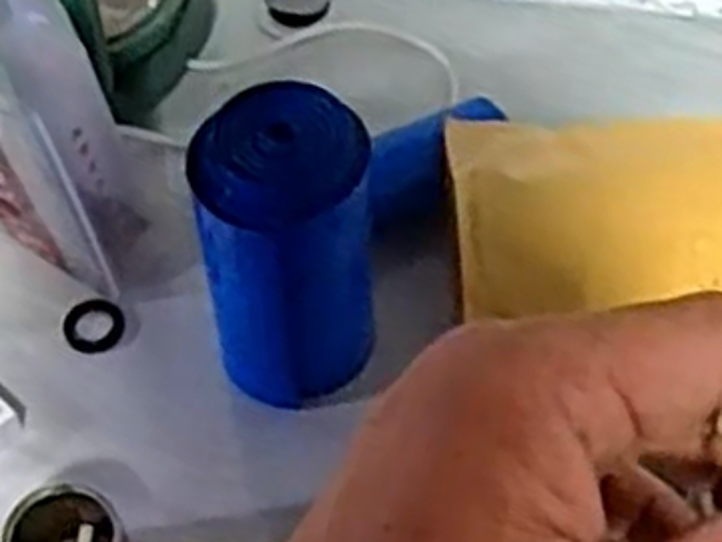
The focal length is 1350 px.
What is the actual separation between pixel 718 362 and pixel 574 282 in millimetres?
594

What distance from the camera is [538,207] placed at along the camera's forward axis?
2.752 ft

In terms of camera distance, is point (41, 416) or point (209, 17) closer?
point (41, 416)

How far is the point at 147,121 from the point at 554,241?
1.002ft

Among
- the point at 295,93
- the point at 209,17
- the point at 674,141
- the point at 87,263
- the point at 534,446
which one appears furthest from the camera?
the point at 209,17

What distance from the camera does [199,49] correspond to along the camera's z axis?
100.9 cm

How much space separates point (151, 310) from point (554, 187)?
26.9 cm

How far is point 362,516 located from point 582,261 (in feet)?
2.038

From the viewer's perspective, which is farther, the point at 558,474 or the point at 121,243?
the point at 121,243

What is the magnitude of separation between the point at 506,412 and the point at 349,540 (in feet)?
0.115

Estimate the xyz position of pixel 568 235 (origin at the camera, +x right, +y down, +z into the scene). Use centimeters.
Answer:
(12.7, -2.1, 84.0)

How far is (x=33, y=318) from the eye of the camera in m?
0.870

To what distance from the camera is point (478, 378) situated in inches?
9.40

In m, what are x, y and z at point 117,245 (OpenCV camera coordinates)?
(-0.157, -0.016, 0.860)

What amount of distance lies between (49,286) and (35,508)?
0.196 m

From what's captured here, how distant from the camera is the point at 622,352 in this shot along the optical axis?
244mm

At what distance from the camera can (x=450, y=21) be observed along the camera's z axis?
3.331ft

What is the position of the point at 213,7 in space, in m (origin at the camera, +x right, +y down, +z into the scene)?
(-0.113, -0.202, 1.029)

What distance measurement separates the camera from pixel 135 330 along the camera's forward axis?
86.9cm

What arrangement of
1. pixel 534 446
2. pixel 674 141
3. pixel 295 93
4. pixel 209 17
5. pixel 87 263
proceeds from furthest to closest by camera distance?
1. pixel 209 17
2. pixel 674 141
3. pixel 87 263
4. pixel 295 93
5. pixel 534 446

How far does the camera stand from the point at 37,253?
884 millimetres

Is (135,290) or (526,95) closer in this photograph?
(135,290)

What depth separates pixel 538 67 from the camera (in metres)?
0.989
